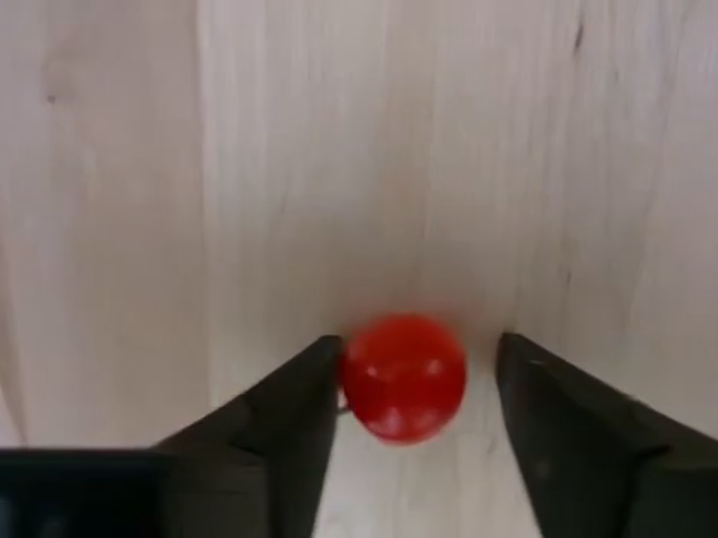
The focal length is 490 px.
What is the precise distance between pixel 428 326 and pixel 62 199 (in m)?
0.077

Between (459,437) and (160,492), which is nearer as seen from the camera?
(160,492)

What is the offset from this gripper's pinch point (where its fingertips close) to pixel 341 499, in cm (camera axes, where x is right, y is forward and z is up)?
(-1.9, 0.1, -3.3)

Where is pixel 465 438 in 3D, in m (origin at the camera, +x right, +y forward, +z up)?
(0.023, 0.104, -0.037)

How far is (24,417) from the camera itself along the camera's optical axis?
112 mm

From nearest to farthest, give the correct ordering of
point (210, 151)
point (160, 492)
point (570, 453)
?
1. point (160, 492)
2. point (570, 453)
3. point (210, 151)

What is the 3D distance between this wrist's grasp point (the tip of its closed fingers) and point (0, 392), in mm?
96

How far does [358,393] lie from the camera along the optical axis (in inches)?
3.41

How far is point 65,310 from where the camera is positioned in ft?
0.344

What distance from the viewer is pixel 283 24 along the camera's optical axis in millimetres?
88

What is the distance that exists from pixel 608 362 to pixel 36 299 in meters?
0.120

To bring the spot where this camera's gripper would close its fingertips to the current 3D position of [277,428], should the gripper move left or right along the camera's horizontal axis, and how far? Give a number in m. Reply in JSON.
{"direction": "left", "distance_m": 0.026}

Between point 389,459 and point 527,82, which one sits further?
point 389,459

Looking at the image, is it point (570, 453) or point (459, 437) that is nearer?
point (570, 453)

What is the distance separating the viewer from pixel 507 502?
10.6 cm

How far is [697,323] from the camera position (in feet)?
0.305

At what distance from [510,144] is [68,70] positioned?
84 mm

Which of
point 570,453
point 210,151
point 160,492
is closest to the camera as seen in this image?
point 160,492

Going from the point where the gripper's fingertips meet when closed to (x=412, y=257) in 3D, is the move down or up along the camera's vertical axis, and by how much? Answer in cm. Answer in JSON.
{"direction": "up", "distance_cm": 2.2}

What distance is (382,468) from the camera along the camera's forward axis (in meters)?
0.107

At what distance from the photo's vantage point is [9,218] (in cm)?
10.1

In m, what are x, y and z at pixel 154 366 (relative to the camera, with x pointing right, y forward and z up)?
(-0.044, 0.106, -0.021)

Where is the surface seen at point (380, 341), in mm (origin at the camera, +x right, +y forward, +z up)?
(4, 87, -13)

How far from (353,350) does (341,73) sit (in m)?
0.051

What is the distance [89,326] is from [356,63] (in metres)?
0.078

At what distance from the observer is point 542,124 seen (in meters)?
0.087
